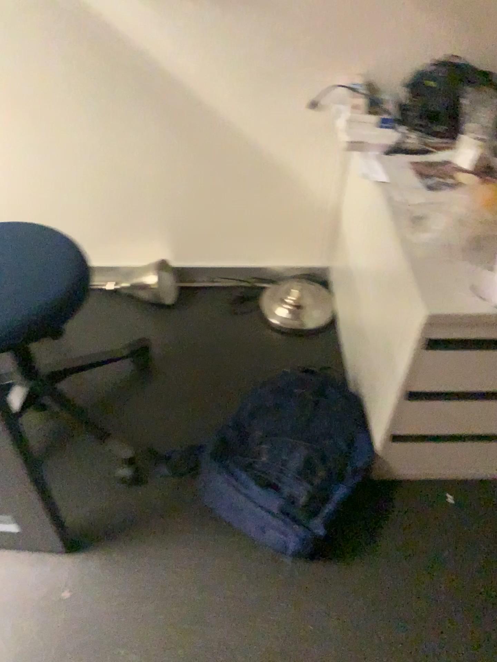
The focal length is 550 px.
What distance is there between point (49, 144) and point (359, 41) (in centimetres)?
92

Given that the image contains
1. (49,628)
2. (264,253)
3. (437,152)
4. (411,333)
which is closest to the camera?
(411,333)

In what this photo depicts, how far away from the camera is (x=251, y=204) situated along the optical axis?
1773 millimetres

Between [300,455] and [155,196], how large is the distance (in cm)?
93

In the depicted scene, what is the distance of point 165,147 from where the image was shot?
163 centimetres

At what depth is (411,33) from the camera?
1.42m

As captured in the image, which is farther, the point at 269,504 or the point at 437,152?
the point at 437,152

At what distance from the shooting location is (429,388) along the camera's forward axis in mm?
1169

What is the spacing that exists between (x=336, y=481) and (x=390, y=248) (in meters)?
0.55

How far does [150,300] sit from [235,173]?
1.72 feet

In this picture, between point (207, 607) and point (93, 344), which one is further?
point (93, 344)

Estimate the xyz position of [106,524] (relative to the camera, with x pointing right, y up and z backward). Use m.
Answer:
(-0.34, -0.49, -1.34)

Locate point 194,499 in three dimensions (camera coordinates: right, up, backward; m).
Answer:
(-0.13, -0.44, -1.40)

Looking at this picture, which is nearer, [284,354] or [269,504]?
[269,504]

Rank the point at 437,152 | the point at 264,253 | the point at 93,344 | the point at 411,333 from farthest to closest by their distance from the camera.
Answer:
1. the point at 264,253
2. the point at 93,344
3. the point at 437,152
4. the point at 411,333

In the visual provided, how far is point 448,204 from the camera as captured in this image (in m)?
1.19

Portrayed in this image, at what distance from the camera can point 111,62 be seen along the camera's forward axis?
1.46 m

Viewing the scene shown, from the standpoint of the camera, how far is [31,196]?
1750mm

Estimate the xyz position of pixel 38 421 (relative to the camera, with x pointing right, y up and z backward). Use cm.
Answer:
(-55, -26, -146)

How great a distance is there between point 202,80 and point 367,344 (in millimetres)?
856

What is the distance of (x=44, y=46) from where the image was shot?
4.72ft

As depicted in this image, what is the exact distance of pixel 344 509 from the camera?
1268 mm

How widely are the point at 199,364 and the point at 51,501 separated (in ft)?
2.00
